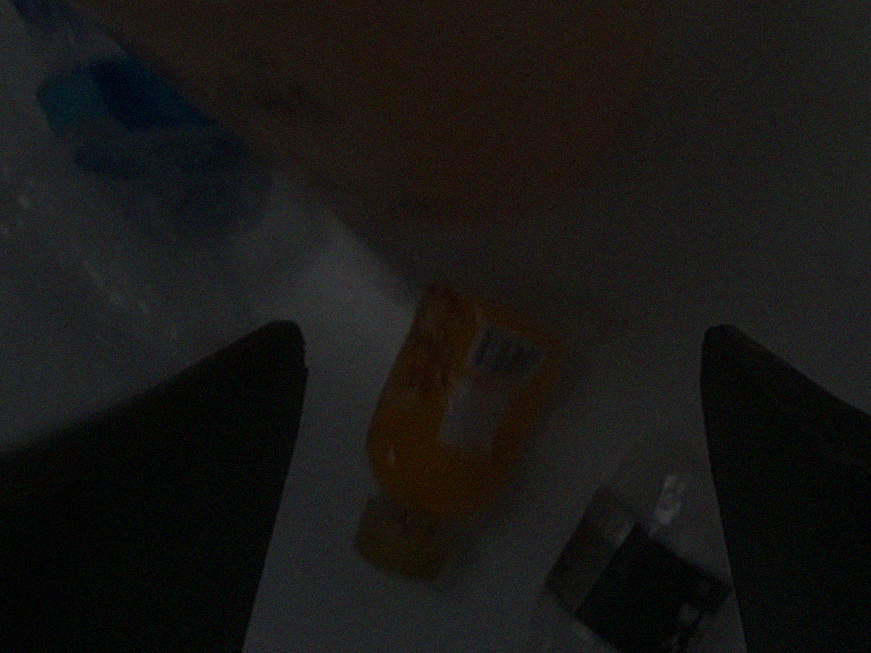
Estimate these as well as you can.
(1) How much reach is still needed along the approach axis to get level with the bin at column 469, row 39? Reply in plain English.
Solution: The forward offset of the bin at column 469, row 39 from the gripper's fingertips along the gripper's pointing direction is 12.1 cm.
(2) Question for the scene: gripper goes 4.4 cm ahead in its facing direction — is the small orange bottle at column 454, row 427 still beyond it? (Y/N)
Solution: Y
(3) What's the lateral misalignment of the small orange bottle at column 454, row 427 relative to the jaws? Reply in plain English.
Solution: Centering the tool tip on the small orange bottle at column 454, row 427 calls for a sideways translation of 2.5 cm left.
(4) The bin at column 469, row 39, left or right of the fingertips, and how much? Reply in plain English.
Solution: The left/right displacement of the bin at column 469, row 39 relative to the tool tip is 1.3 cm left.
